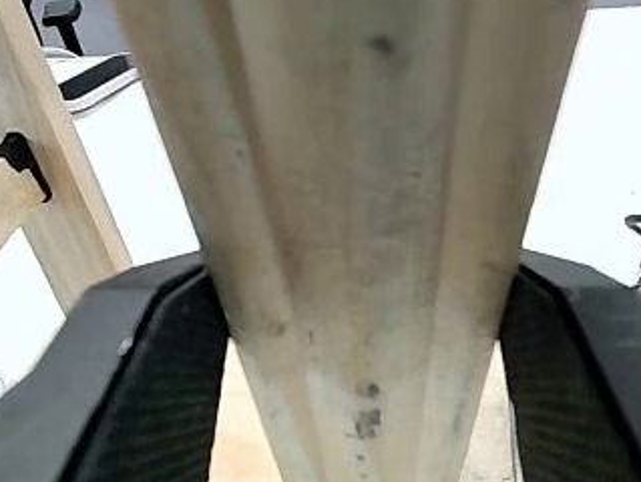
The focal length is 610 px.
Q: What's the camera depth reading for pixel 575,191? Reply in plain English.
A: The camera sees pixel 575,191 at a depth of 408 millimetres.
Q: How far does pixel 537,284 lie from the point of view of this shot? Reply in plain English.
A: From where the picture was taken, pixel 537,284 is about 76 millimetres away.
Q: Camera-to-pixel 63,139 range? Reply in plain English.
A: Relative to the camera, pixel 63,139 sits at a depth of 244 millimetres.
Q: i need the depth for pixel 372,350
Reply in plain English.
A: Relative to the camera, pixel 372,350 sits at a depth of 88 millimetres.
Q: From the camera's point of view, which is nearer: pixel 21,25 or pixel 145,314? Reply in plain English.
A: When pixel 21,25 and pixel 145,314 are compared by distance to the camera, the closer is pixel 145,314.
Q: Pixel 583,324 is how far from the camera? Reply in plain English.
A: Along the camera's viewing axis, pixel 583,324 is 65 millimetres out.
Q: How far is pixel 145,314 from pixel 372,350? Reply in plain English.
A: The vector from pixel 145,314 to pixel 372,350 has a length of 33 millimetres.
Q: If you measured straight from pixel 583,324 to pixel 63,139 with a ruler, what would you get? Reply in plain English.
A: Measured point to point, pixel 583,324 and pixel 63,139 are 226 millimetres apart.
